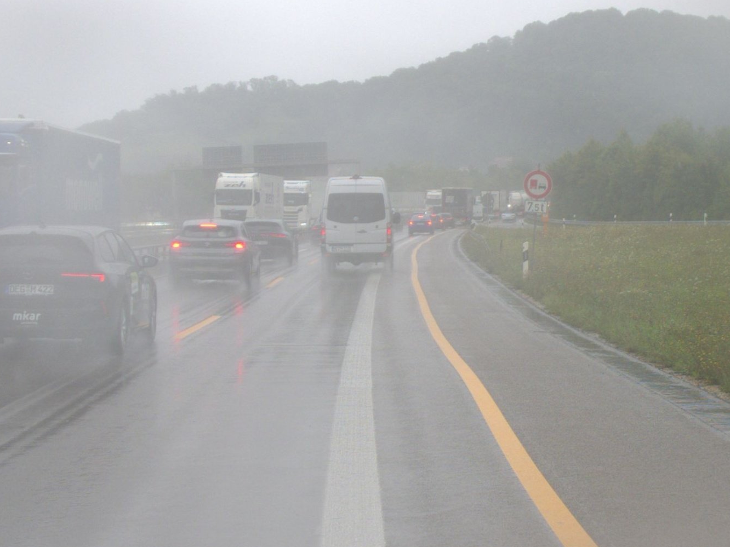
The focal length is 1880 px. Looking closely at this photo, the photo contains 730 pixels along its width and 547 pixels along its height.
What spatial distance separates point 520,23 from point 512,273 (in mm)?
6352

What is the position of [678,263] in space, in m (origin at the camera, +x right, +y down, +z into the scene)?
(7.95, -0.24, 47.64)

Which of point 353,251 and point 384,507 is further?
point 353,251

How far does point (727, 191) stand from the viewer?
47449mm

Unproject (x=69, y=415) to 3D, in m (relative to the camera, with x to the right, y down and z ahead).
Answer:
(-2.98, 1.43, 18.95)

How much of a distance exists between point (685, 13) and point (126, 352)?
30.5 metres

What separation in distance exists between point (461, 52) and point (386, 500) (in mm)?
38447

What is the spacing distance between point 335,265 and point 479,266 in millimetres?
3705

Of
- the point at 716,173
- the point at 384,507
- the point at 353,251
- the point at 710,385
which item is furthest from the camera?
the point at 353,251

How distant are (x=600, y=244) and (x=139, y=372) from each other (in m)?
30.5

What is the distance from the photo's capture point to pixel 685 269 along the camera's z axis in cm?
4746

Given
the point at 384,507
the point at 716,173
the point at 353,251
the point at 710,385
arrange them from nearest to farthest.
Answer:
the point at 384,507, the point at 710,385, the point at 716,173, the point at 353,251

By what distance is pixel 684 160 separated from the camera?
4745 cm

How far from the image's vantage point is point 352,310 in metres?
50.3

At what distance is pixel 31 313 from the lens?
18873 millimetres

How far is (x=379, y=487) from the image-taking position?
10.8 m

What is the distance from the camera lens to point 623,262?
157ft

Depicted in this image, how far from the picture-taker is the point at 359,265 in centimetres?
4823

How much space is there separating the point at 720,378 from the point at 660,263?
29385 millimetres

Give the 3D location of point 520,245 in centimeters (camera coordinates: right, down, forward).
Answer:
(400, -71, 4812)

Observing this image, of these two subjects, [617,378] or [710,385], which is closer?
[710,385]

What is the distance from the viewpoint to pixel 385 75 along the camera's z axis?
4808 cm

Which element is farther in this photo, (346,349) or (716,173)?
(346,349)
